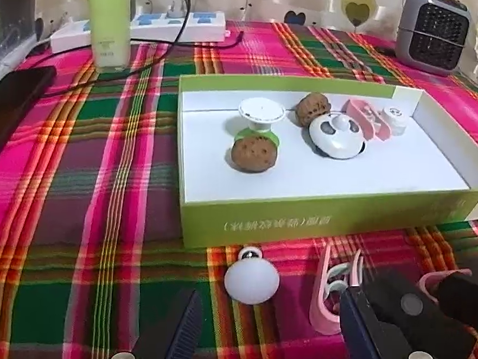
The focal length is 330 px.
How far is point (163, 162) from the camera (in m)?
0.226
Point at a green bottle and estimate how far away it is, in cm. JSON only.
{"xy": [109, 3], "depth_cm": 26.3}
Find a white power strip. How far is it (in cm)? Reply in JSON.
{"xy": [161, 28], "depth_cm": 37.5}
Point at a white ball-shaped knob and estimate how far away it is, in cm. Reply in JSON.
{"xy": [250, 282], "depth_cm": 14.9}
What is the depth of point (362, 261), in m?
0.170
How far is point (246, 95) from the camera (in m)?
0.271
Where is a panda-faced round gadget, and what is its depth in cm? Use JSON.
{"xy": [337, 134], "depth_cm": 24.6}
